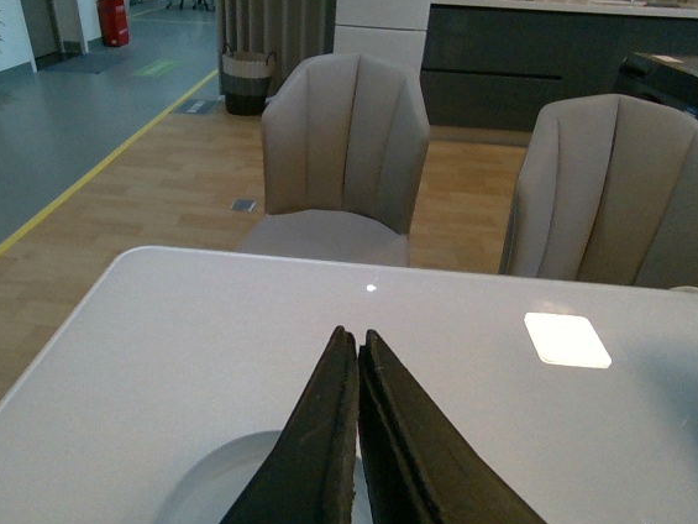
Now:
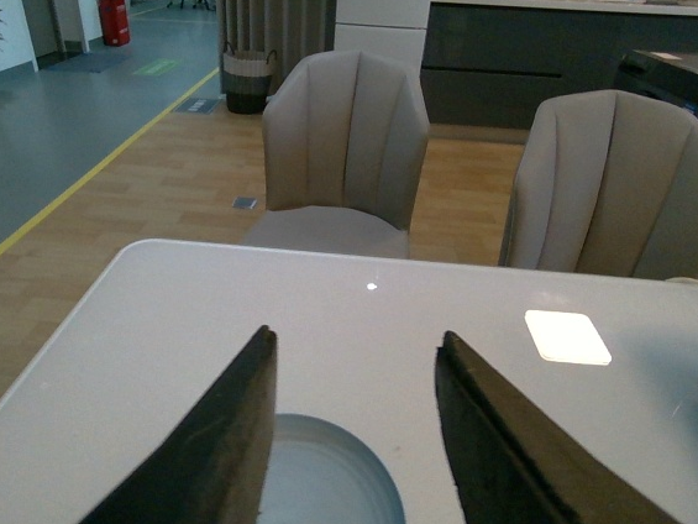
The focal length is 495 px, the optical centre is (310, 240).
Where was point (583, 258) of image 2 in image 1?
[585, 264]
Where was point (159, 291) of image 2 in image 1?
[155, 298]
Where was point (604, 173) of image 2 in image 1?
[606, 178]
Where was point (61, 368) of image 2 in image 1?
[54, 379]
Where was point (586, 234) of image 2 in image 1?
[587, 239]
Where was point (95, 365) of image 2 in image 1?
[89, 375]
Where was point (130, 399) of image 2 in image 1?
[124, 412]
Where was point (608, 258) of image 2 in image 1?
[610, 264]
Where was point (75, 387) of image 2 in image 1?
[68, 399]
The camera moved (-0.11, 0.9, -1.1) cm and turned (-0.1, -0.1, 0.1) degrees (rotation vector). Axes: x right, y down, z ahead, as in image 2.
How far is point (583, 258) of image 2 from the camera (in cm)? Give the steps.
In image 1: (585, 264)
Lens distortion: small
Corrected for the turn = (585, 264) rotated by (0.1, 0.1, -0.1) degrees = (586, 263)
Parallax in y = 263 − 258 = 5 px, too small to triangulate
Depth ≈ 99.7 cm
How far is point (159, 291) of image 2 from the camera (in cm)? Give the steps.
In image 1: (155, 298)
Lens distortion: small
Corrected for the turn = (155, 298) rotated by (0.1, 0.1, -0.1) degrees = (156, 297)
Parallax in y = 297 − 291 = 6 px, too small to triangulate
Depth ≈ 70.0 cm
